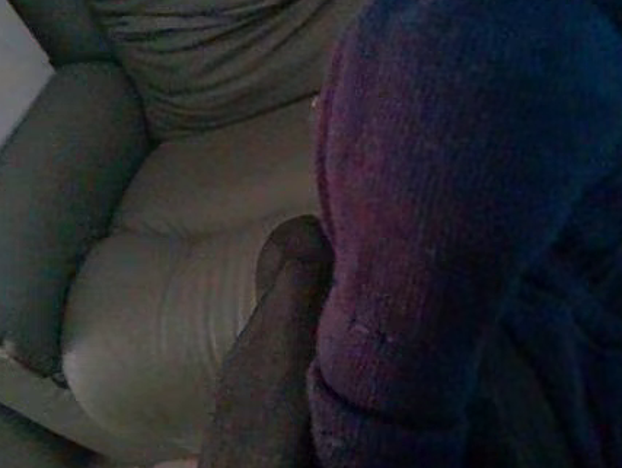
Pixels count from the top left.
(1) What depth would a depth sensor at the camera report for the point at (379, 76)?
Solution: 5.5 cm
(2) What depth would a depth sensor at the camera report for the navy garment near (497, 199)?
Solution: 5.1 cm
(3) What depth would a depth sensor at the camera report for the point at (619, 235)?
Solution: 8.9 cm
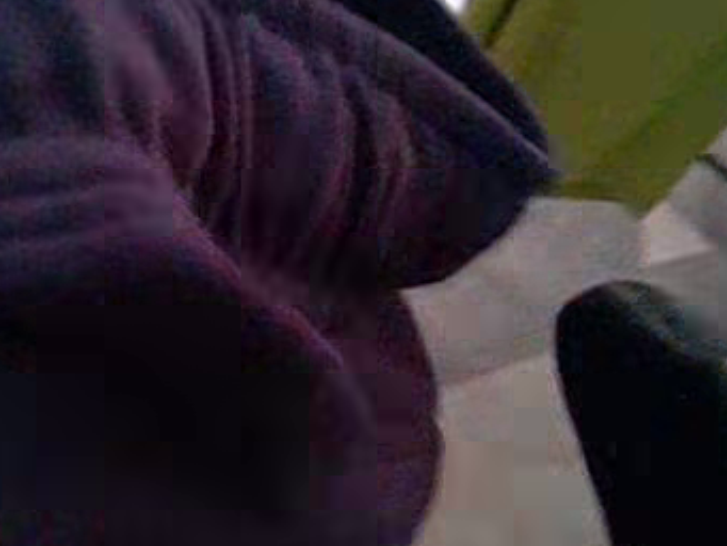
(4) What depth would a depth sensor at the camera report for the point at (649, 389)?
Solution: 8.5 cm
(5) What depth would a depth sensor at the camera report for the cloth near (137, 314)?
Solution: 6.4 cm
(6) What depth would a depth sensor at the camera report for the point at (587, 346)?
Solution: 10.3 cm
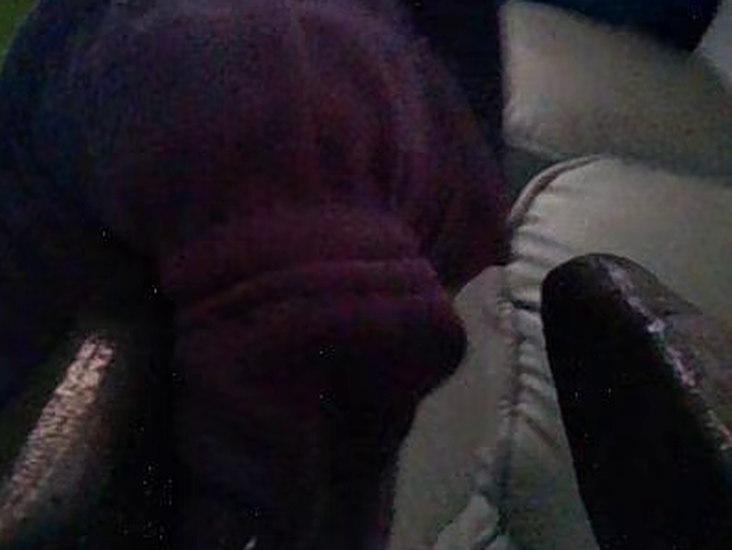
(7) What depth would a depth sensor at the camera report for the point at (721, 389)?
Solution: 6.8 cm
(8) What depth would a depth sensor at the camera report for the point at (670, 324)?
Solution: 7.6 cm
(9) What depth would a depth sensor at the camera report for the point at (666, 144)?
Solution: 43.7 cm
